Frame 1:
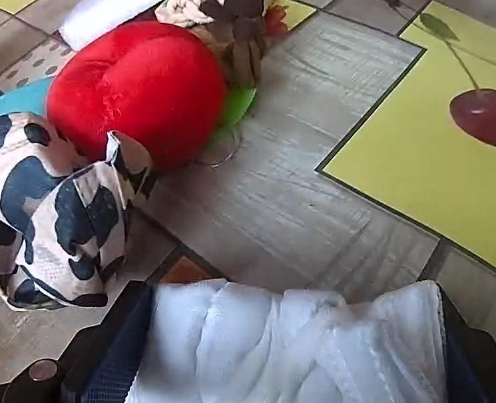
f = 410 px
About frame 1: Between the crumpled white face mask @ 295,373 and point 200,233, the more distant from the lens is point 200,233.
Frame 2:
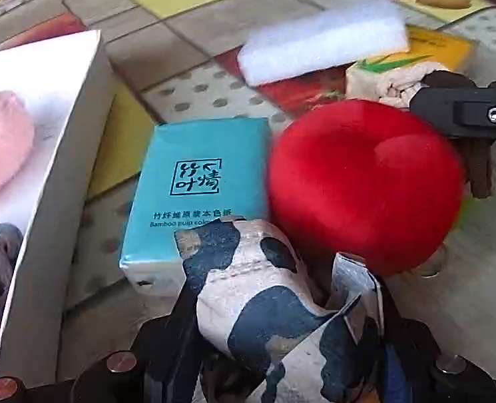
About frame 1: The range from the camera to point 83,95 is 12.3 centimetres.
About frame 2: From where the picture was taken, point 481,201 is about 16.0 centimetres away.
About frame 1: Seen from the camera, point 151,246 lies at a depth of 14.0 centimetres.
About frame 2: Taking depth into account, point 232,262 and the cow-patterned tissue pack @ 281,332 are 2.0 centimetres apart.
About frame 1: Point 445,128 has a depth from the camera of 15.6 centimetres.
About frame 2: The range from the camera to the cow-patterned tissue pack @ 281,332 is 8.4 centimetres.
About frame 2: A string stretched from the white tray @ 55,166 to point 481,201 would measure 17.6 centimetres.
